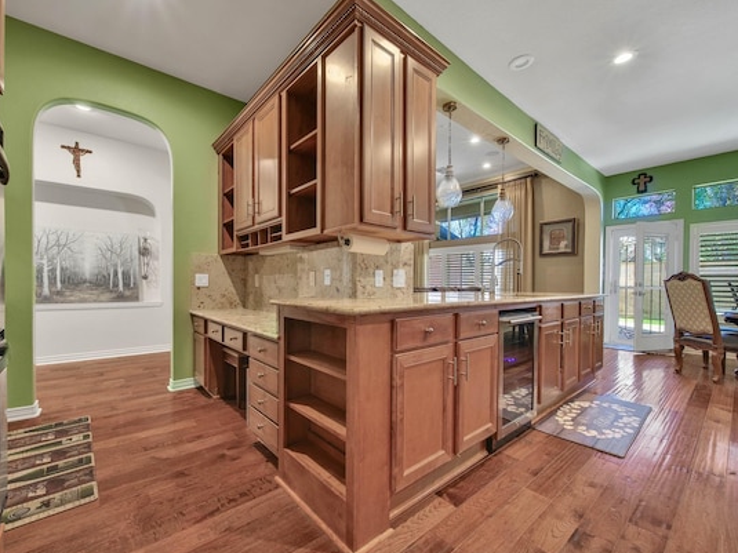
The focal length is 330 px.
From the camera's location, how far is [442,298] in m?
2.23

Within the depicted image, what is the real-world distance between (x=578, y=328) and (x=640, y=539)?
2.00 meters

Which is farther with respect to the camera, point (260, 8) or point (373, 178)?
point (260, 8)

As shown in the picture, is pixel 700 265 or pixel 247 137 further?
pixel 700 265

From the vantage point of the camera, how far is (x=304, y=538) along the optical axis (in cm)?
137

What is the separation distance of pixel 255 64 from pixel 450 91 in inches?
69.9

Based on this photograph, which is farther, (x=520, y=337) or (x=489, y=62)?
(x=489, y=62)

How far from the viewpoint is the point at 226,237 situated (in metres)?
3.37

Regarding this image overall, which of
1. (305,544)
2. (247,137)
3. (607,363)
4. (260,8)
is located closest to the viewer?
(305,544)

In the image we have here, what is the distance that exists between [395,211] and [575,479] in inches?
72.1

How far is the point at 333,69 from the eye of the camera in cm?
190

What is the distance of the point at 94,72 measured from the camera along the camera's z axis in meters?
2.65

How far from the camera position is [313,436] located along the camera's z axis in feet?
5.83

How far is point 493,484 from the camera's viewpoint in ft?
6.02

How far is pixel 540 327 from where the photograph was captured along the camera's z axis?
2580 millimetres

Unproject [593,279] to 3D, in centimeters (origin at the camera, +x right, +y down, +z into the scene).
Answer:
(354, 6, 556)

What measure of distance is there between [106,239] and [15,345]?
2664 mm

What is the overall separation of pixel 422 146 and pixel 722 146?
556 cm

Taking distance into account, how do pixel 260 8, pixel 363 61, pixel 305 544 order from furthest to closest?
pixel 260 8 > pixel 363 61 > pixel 305 544

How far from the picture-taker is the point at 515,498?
1.72 m

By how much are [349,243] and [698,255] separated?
6.19 meters

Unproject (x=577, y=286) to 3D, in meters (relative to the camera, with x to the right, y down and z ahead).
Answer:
(3.44, 0.18, 5.81)

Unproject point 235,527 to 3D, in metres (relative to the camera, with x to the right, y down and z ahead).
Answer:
(-0.61, 1.14, 1.40)
